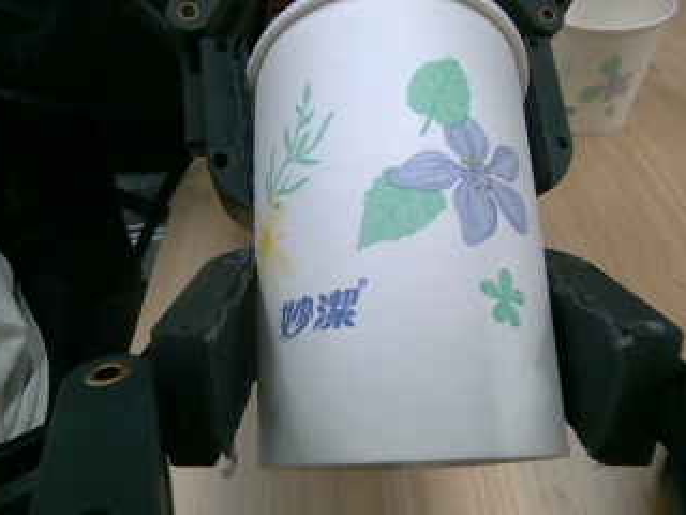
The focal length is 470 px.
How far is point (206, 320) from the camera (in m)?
0.068
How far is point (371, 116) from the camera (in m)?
0.077
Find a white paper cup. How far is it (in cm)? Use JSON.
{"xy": [408, 365], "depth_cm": 6.6}
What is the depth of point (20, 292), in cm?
32.7
